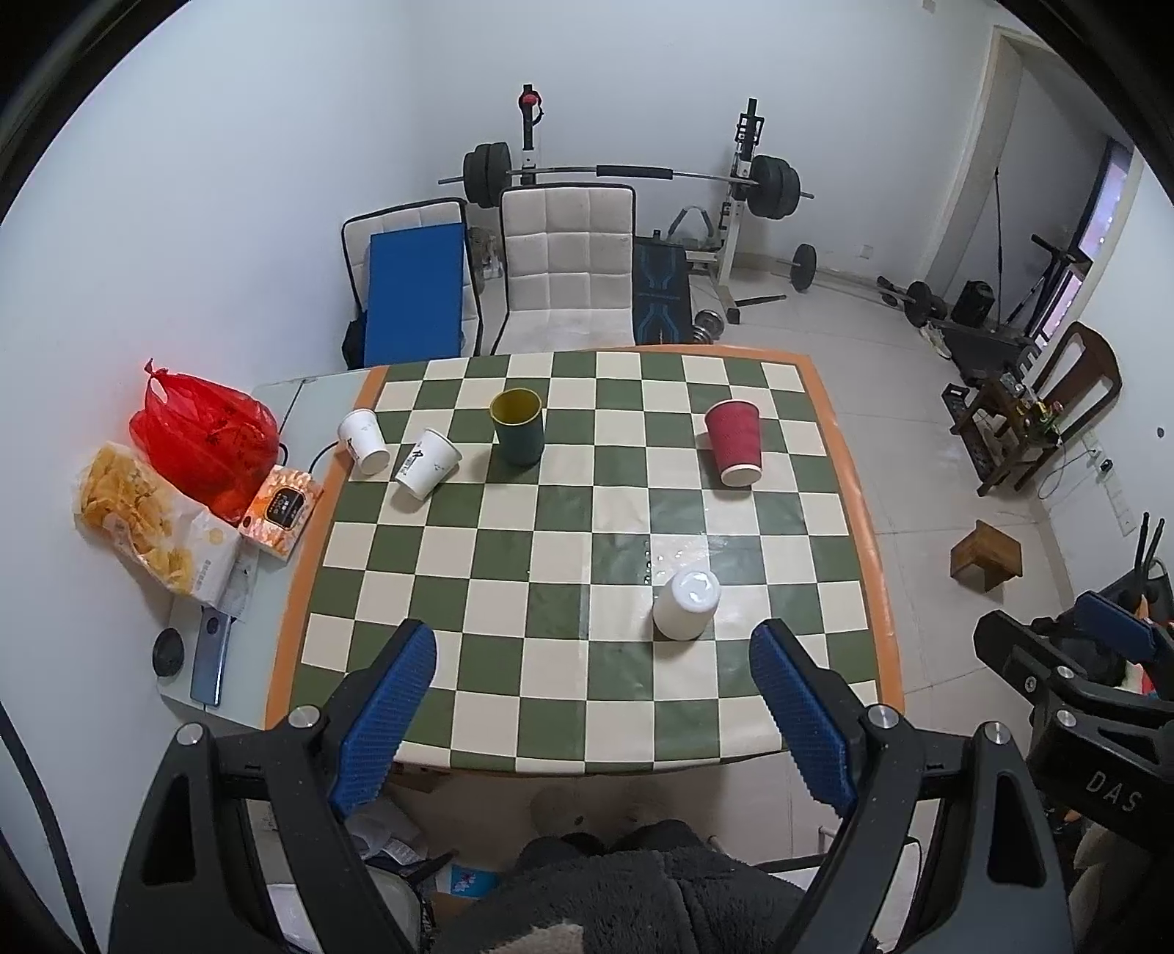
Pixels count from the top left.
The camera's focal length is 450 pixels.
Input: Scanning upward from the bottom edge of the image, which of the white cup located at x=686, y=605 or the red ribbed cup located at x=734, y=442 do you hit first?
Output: the white cup
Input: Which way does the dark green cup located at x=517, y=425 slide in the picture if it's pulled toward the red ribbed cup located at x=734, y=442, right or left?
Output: right
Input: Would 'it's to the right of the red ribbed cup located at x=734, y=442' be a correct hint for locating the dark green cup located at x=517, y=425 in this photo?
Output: no
